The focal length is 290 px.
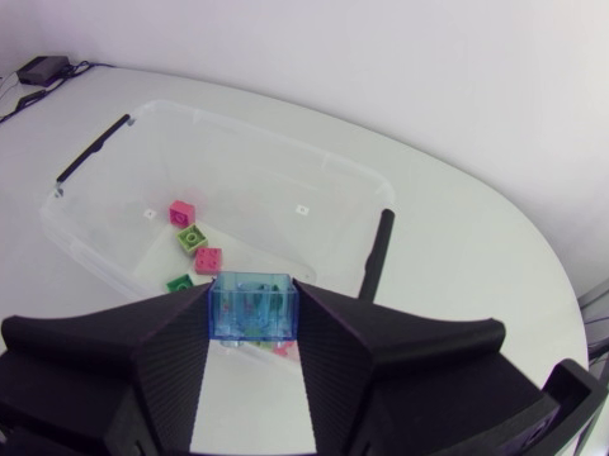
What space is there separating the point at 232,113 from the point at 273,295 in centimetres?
53.8

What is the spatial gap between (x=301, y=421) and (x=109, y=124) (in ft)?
2.09

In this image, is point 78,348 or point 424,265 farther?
point 424,265

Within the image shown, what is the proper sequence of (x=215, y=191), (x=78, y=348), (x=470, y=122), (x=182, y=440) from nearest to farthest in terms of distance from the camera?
1. (x=78, y=348)
2. (x=182, y=440)
3. (x=215, y=191)
4. (x=470, y=122)

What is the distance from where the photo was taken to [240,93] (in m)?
0.59

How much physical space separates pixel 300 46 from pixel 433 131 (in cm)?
32.2

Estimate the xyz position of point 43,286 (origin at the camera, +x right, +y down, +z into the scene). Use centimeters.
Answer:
(-37.4, 9.5, 28.7)

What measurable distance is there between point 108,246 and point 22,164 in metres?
0.42

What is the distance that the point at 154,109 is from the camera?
0.27m

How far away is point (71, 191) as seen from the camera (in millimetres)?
205

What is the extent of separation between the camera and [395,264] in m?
0.42

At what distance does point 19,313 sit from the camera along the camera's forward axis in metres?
0.25

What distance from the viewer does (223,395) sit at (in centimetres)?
28.5

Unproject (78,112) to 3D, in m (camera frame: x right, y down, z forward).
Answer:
(-0.533, -0.279, 0.492)

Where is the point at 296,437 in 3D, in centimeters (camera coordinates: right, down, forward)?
(0.2, 24.5, 27.3)

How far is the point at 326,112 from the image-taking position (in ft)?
1.96

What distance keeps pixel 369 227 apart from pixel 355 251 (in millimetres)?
40

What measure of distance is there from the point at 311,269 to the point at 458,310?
0.815 feet

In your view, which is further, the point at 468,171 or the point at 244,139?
the point at 468,171

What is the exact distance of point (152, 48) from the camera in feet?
1.82

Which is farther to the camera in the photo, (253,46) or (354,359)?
(253,46)

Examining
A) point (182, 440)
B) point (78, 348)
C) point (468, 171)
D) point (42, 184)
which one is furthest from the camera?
point (468, 171)

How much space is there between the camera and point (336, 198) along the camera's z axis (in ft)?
0.94
